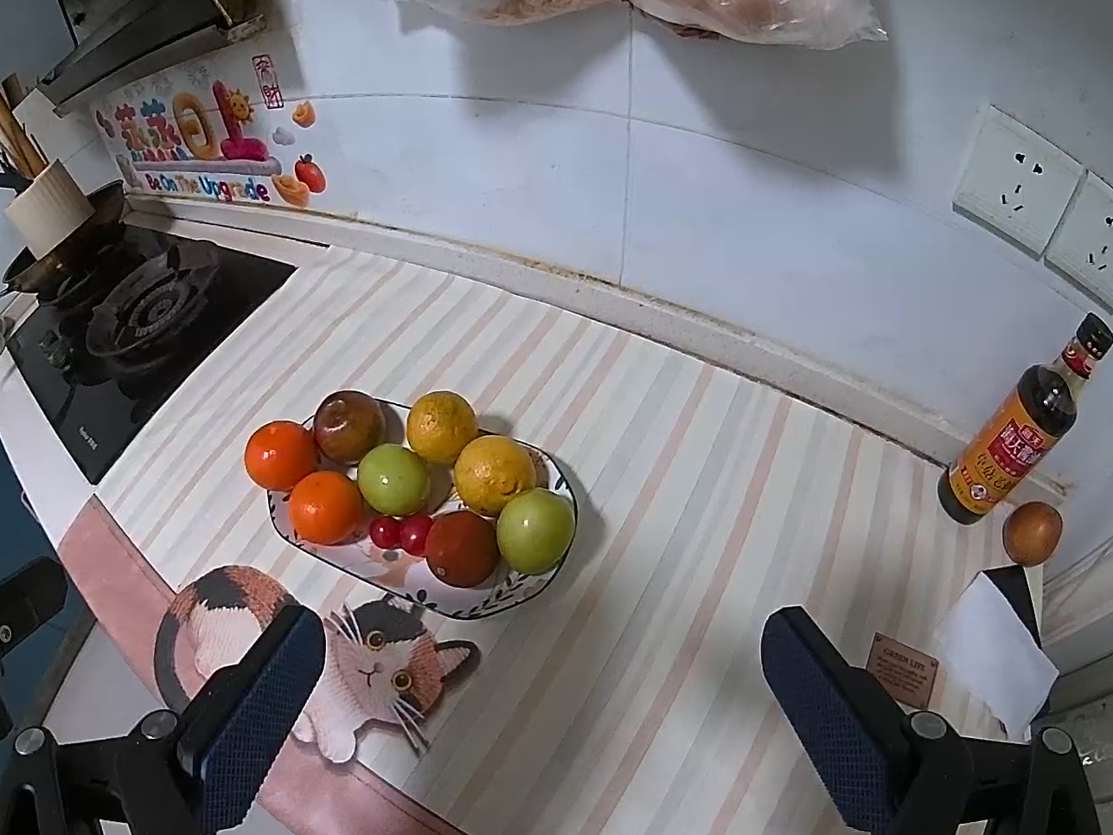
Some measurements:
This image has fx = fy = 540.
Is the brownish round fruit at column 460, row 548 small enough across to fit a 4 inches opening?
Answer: Yes.
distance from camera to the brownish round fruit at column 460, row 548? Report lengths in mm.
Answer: 367 millimetres.
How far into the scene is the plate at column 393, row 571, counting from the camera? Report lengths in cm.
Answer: 40.5 centimetres.
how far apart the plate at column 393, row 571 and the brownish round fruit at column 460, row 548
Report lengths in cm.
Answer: 7.5 centimetres.
